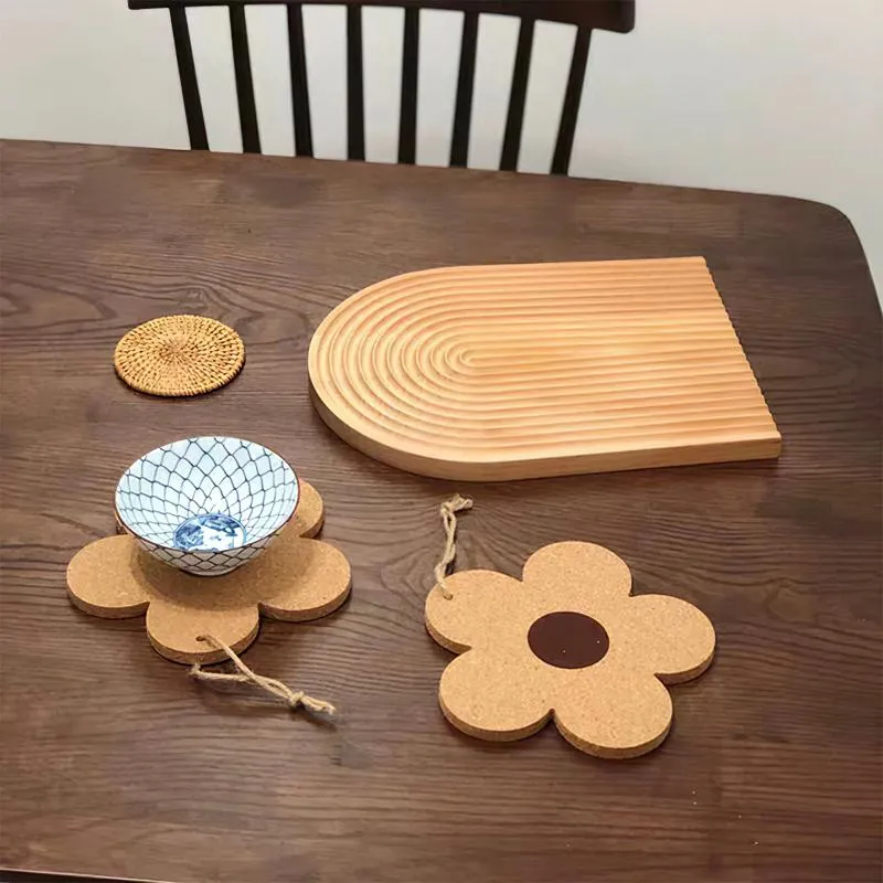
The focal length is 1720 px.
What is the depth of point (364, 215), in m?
1.397
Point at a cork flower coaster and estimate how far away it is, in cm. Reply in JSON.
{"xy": [565, 650], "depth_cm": 103.4}
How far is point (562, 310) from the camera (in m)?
1.279
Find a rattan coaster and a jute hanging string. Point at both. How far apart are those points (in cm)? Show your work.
Rattan coaster: pixel (179, 355), depth ≈ 123.3 cm
Jute hanging string: pixel (257, 681), depth ≈ 101.5 cm
Gap in the image plane ≈ 21.7 cm
Depth gap = 123.3 - 101.5 = 21.8 cm
Straight-line distance = √(gap in the image plane² + depth gap²) = √(21.7² + 21.8²) = 30.8 cm
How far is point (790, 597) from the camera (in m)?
1.085
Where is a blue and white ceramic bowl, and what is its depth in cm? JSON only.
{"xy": [206, 502], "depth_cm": 111.3}
